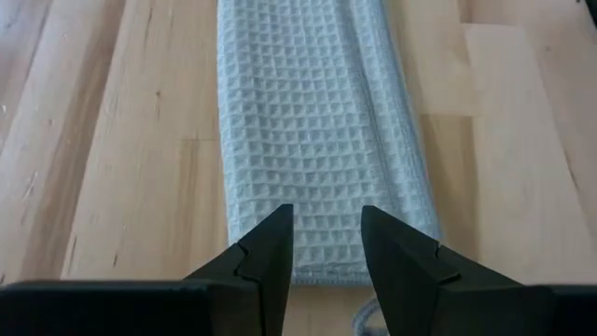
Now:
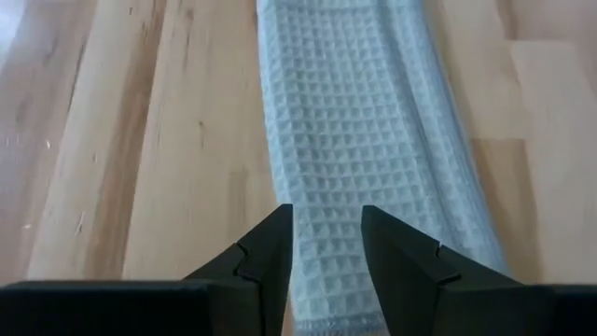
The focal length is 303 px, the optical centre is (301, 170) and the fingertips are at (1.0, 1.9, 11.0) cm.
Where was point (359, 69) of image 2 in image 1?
[313, 45]
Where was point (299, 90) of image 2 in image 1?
[252, 61]
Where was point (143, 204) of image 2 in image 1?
[95, 168]
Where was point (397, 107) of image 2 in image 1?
[348, 81]
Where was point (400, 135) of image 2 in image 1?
[349, 107]
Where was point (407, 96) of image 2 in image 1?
[358, 71]
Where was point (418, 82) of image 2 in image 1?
[370, 58]
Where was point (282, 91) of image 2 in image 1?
[234, 62]
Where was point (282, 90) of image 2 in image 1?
[234, 60]
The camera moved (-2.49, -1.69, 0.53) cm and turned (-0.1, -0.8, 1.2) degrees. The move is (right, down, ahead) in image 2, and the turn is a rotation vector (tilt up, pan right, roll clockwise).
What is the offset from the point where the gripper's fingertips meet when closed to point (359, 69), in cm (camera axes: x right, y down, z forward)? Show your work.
In image 1: (313, 45)
Lens distortion: small
Corrected for the turn = (313, 45) rotated by (0.1, 0.8, -1.2) degrees = (315, 44)
Shift in x = 315 - 359 = -44 px
Pixels from centre = 315 - 301 = 14 px
Depth = (focal length × move right - pixels from centre × move ahead) / shift = (303 × (-2.49) - 14 × 0.53) / (-44) = (-754.47 - 7.42) / (-44) = -761.89 / (-44) = 17.3 cm
Right of the camera = (x - centre x) × depth / focal length = (359 - 301) × 17.3 / 303 = 3.3 cm
Down from the camera = (y - centre y) × depth / focal length = (69 - 170) × 17.3 / 303 = -5.8 cm
From the fingertips = (right, down, depth) - fingertips = (3.3, -5.8, 17.3) - (1.0, 1.9, 11.0) = (2.3, -7.7, 6.3) cm
Between the fingers? no
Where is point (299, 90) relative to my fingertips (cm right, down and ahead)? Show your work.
In image 1: (252, 61)
Lens distortion: small
Corrected for the turn = (252, 61) rotated by (0.1, 0.8, -1.2) degrees = (254, 62)
Shift in x = 254 - 299 = -45 px
Pixels from centre = 254 - 301 = -47 px
Depth = (focal length × move right - pixels from centre × move ahead) / shift = (303 × (-2.49) - (-47) × 0.53) / (-45) = (-754.47 - (-24.91)) / (-45) = -729.56 / (-45) = 16.2 cm
Right of the camera = (x - centre x) × depth / focal length = (299 - 301) × 16.2 / 303 = -0.1 cm
Down from the camera = (y - centre y) × depth / focal length = (90 - 170) × 16.2 / 303 = -4.3 cm
From the fingertips = (right, down, depth) - fingertips = (-0.1, -4.3, 16.2) - (1.0, 1.9, 11.0) = (-1.1, -6.2, 5.2) cm
Between the fingers? no
